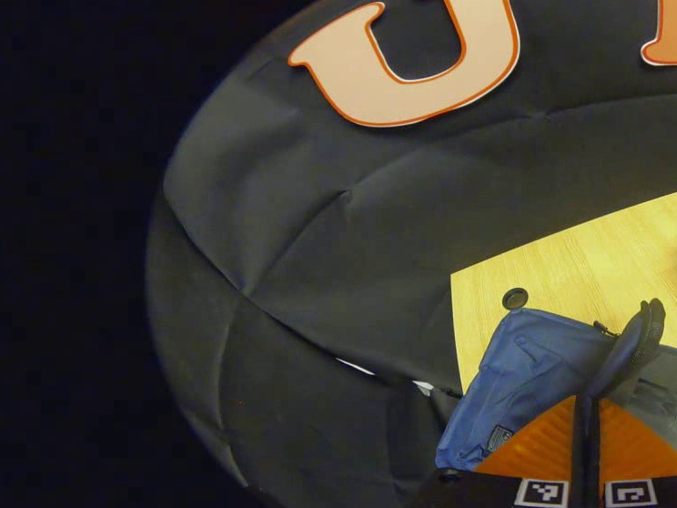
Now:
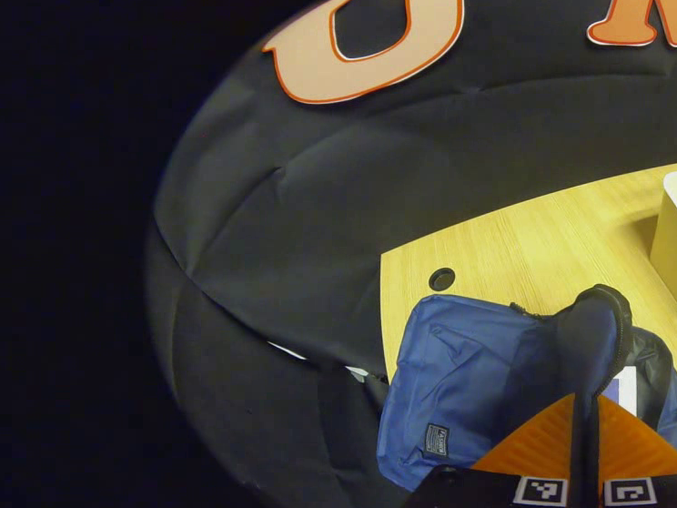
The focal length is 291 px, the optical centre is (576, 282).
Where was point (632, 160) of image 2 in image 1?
out of view
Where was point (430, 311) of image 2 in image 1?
[518, 323]
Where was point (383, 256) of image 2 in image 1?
[453, 276]
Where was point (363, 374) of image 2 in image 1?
[429, 388]
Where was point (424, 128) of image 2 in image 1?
[492, 153]
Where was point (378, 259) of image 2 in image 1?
[448, 278]
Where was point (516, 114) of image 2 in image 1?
[581, 137]
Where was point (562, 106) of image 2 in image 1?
[624, 128]
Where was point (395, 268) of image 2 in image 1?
[466, 287]
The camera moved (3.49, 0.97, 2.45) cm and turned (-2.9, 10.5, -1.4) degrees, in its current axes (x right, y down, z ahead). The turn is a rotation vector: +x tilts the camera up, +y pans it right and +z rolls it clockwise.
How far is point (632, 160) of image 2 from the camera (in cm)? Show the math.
In image 1: out of view, so can't triangulate
Depth ≈ 63.2 cm
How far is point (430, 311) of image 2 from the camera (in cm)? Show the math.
In image 1: (518, 323)
Lens distortion: too large to triangulate
Depth ≈ 37.0 cm
